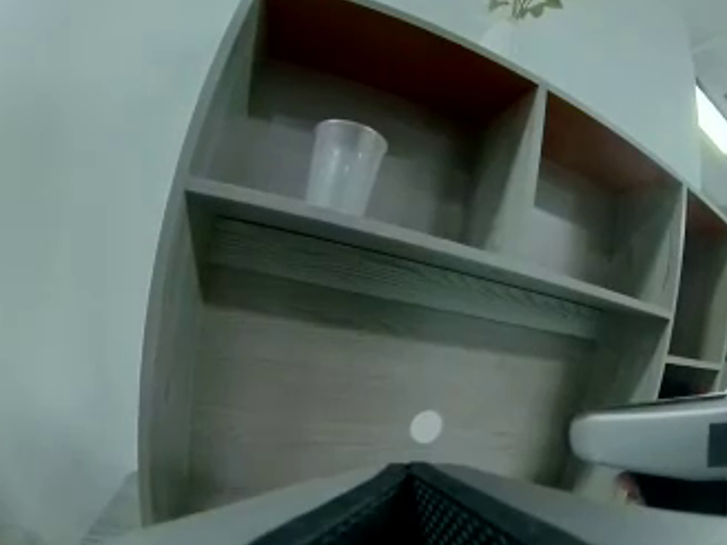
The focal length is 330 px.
**Question:** gripper aperture needed for the cup?
**Answer:** Roughly 56 mm.

**Question:** Checking: how far is the cup from my camera right now?
**Answer:** About 262 mm.

